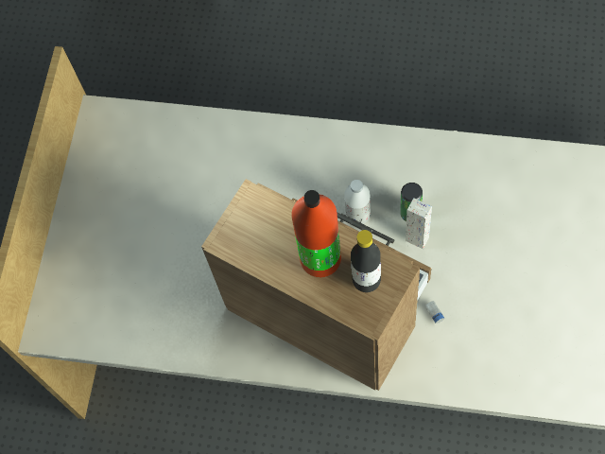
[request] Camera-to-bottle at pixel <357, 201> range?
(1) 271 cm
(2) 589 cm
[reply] (1)
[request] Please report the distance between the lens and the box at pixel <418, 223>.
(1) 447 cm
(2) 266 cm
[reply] (2)
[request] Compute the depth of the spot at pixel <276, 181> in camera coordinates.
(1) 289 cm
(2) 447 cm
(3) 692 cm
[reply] (1)
